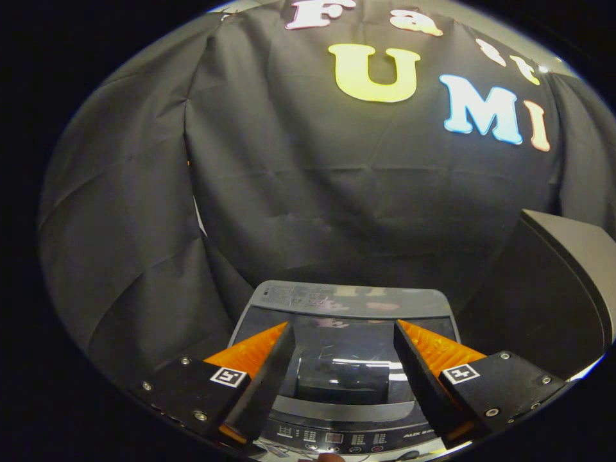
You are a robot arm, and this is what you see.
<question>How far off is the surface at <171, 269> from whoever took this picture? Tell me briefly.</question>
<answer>557 millimeters.</answer>
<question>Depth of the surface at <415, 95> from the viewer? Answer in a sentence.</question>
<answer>It's roughly 502 millimeters from the lens.</answer>
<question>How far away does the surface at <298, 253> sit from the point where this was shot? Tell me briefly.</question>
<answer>Roughly 757 millimeters from the viewpoint.</answer>
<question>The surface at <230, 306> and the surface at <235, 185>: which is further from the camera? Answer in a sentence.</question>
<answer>The surface at <230, 306> is deeper.</answer>
